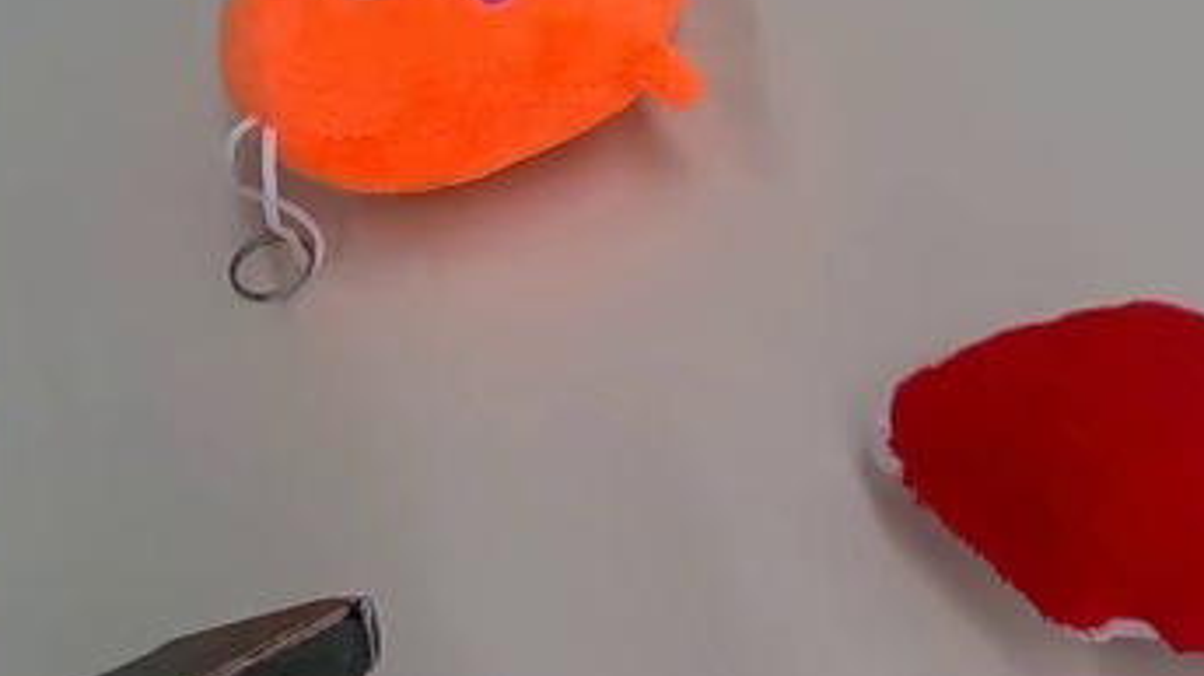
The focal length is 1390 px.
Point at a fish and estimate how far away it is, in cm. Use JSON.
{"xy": [435, 8], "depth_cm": 25.9}
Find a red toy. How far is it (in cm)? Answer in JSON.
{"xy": [1132, 471], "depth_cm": 22.0}
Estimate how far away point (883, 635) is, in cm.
25.0
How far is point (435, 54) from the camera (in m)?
0.26
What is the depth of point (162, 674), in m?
0.08
